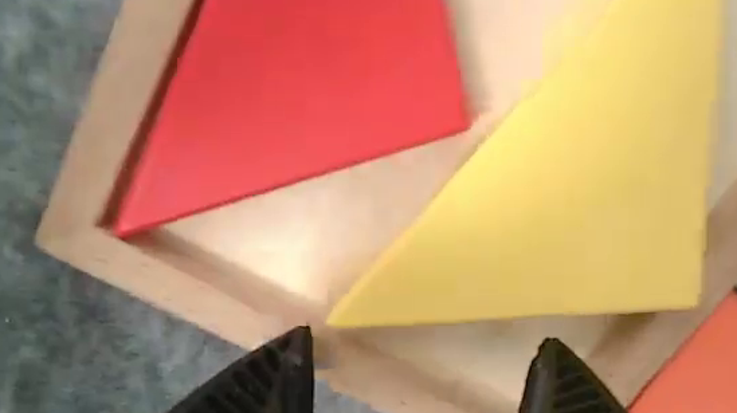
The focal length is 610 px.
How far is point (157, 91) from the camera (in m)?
0.108
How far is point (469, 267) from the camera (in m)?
0.117
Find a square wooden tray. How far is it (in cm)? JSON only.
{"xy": [184, 271], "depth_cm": 12.0}
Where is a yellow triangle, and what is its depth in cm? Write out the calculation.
Position in the image: (577, 197)
Edges: (510, 112), (701, 269)
Size in the image = sqrt((701 - 510)^2 + (269 - 112)^2) = 247 px
True size ≈ 4.7 cm
Distance = focal length * true size / size in the image = 610 * 4.7 / 247 = 11.6 cm
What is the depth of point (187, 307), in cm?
12.3
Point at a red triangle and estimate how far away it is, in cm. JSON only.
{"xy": [310, 63], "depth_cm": 10.6}
